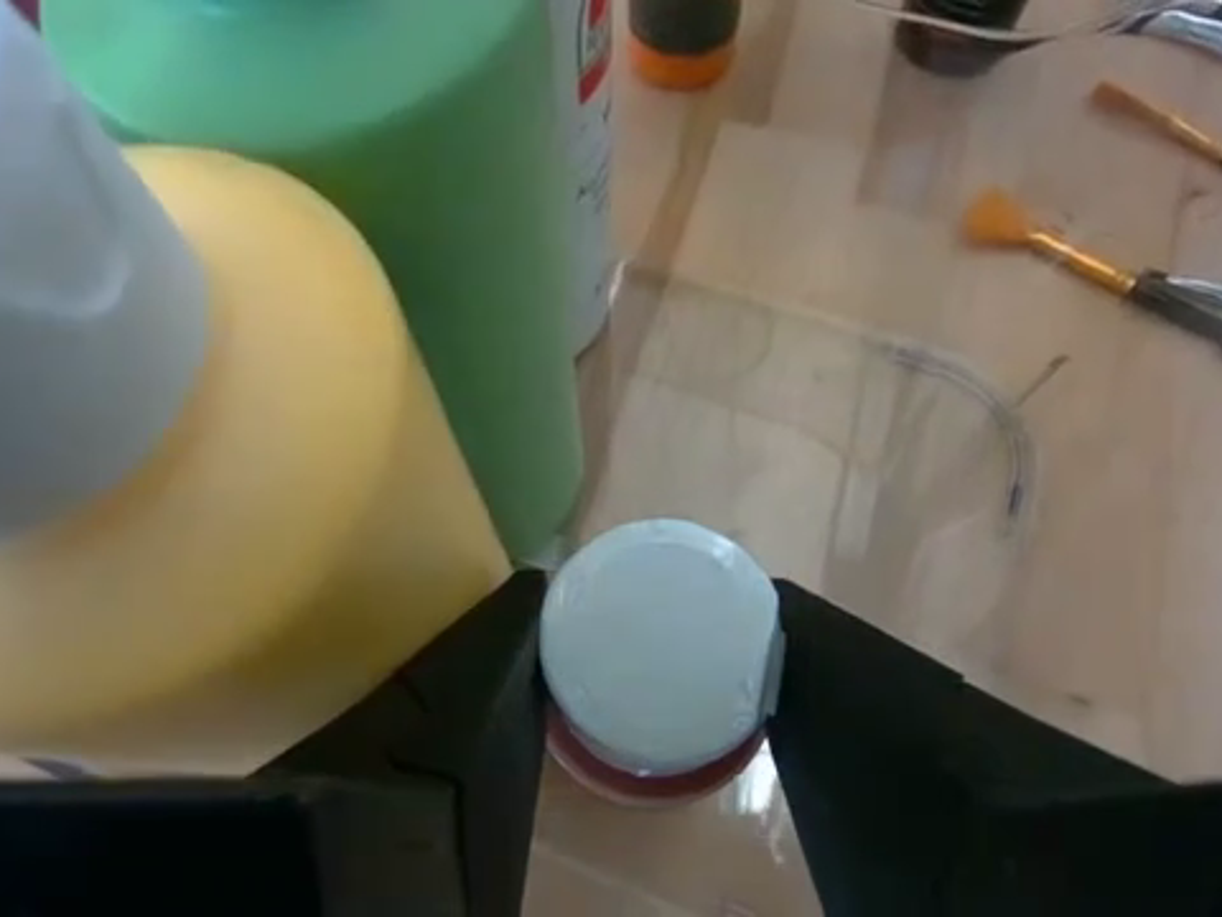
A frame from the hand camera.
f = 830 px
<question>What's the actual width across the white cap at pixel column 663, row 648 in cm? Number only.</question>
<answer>2.6</answer>
